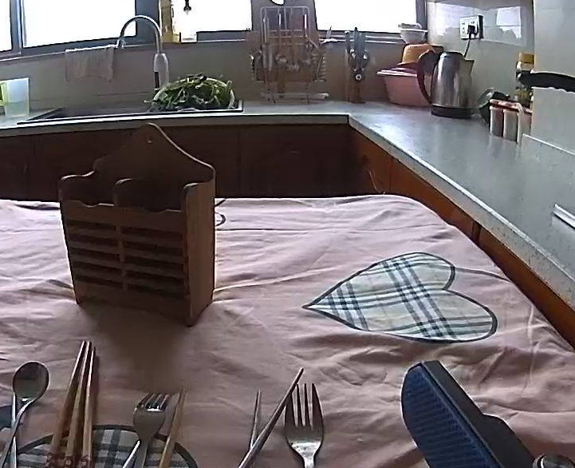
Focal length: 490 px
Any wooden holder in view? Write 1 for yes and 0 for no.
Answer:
1
